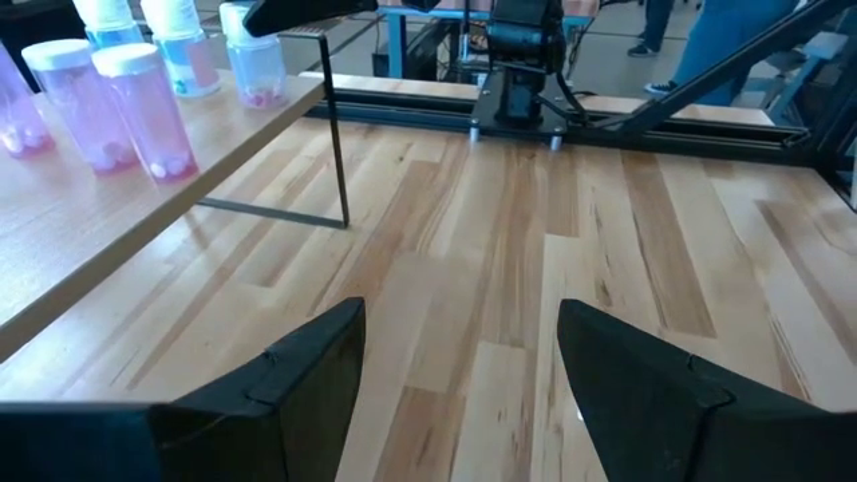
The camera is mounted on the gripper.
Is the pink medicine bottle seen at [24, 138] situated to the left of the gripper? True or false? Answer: True
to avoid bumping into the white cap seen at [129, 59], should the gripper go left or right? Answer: Right
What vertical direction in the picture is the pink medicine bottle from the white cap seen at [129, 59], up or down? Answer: Down
